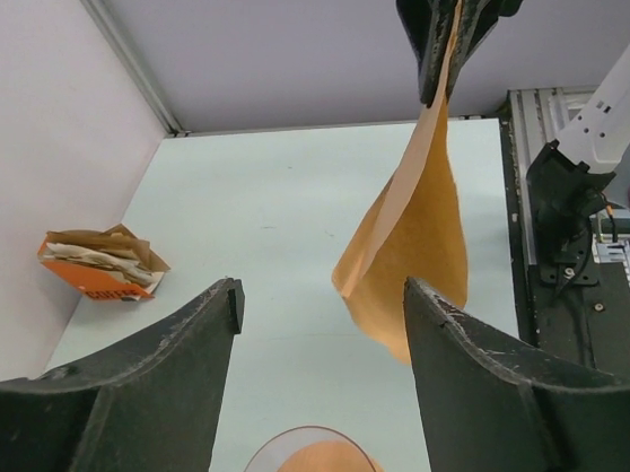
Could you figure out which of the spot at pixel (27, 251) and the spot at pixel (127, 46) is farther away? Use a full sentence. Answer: Of the spot at pixel (27, 251) and the spot at pixel (127, 46), the one with the larger depth is the spot at pixel (127, 46).
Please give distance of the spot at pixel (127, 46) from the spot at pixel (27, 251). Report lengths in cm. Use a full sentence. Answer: The estimated distance from the spot at pixel (27, 251) to the spot at pixel (127, 46) is 43.9 cm.
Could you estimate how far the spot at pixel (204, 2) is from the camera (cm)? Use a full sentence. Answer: From the lens, the spot at pixel (204, 2) is about 77.9 cm away.
